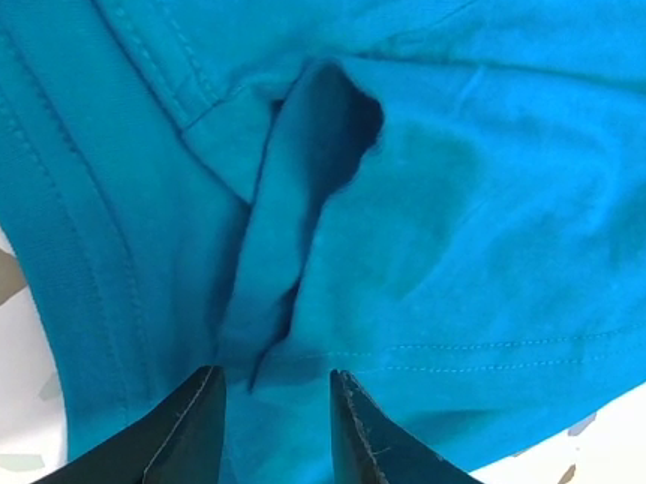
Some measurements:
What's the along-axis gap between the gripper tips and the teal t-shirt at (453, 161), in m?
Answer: Approximately 0.024m.
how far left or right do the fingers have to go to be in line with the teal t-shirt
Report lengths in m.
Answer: Right 0.040m.
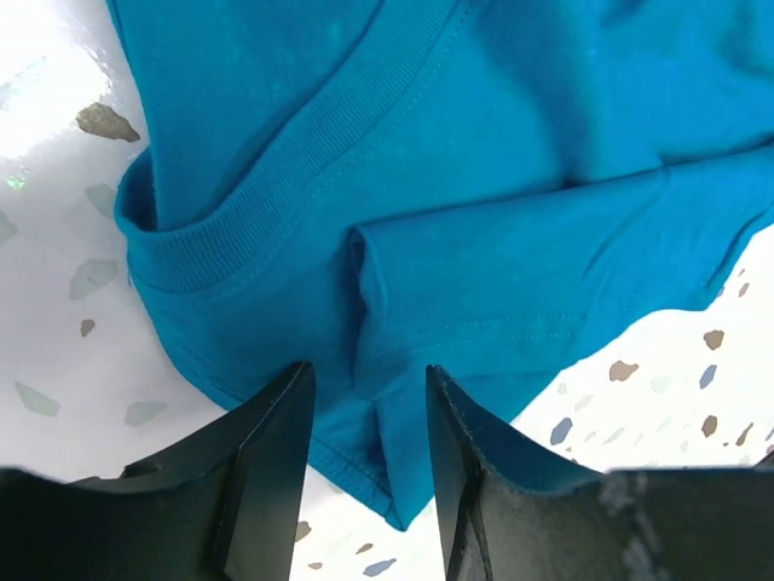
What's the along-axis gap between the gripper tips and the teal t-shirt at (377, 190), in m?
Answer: Approximately 0.032m.
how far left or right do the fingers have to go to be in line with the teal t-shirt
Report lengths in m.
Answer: Right 0.004m.
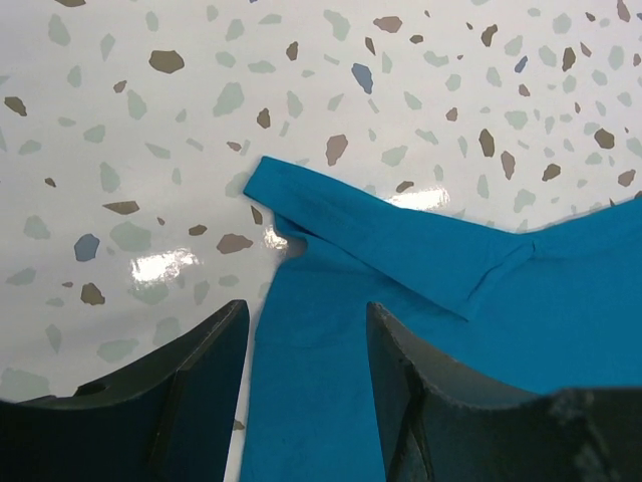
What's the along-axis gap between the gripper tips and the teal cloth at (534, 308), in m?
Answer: Approximately 0.075m.
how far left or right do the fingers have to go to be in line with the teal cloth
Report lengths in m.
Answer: Right 0.163m.
